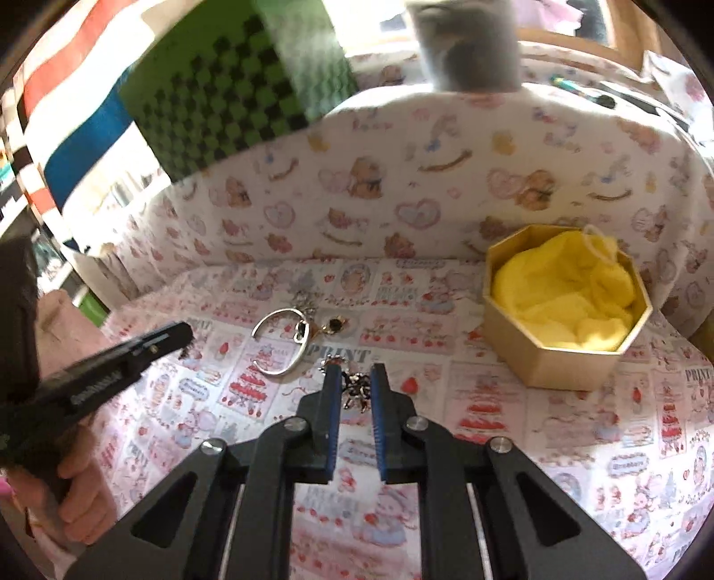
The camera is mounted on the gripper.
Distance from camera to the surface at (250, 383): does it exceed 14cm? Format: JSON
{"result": true}
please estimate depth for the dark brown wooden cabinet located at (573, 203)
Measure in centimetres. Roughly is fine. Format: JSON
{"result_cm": null}
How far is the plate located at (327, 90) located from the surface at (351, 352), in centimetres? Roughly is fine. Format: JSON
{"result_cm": null}
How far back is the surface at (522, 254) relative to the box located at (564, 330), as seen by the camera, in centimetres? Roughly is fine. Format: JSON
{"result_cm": 4}
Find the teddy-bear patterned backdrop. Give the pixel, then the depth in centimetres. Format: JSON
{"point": [401, 188], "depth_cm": 20}
